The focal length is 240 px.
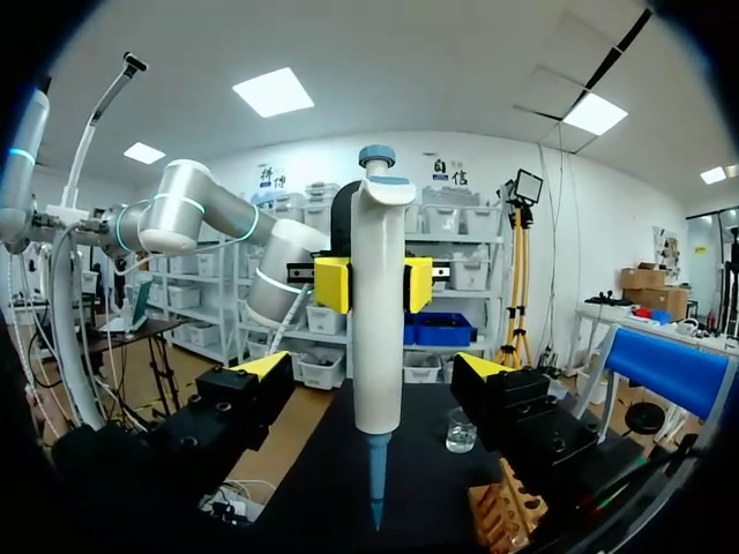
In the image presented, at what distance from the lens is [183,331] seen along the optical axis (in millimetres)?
2272

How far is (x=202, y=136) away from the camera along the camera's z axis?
2087mm

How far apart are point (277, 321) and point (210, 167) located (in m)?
3.65

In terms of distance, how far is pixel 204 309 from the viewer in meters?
2.36

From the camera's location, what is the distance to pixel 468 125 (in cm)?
209.9

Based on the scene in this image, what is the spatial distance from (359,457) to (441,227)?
1.69 metres

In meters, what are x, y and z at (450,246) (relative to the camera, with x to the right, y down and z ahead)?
(0.688, -0.214, 2.120)

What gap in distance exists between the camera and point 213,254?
2.08 meters

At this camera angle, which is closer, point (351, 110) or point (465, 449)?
point (465, 449)

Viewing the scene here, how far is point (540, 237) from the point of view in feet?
7.02

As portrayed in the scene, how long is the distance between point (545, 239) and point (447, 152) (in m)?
1.41

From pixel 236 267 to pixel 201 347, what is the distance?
3.809 ft

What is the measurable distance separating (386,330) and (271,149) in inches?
125.16

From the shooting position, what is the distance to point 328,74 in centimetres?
147.0

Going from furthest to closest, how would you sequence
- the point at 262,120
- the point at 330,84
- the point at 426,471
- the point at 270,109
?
the point at 262,120
the point at 270,109
the point at 330,84
the point at 426,471

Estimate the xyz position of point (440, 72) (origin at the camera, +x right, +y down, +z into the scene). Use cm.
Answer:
(51.5, -155.0, 138.6)

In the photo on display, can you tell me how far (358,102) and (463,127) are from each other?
113.8cm

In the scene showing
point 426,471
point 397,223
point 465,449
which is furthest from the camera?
point 465,449

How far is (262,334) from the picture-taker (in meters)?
2.34

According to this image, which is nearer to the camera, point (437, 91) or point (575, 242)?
point (437, 91)

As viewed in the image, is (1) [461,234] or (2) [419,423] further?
(1) [461,234]

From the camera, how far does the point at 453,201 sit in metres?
2.26

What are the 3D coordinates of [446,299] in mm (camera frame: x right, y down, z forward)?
(692, 284, 2276)
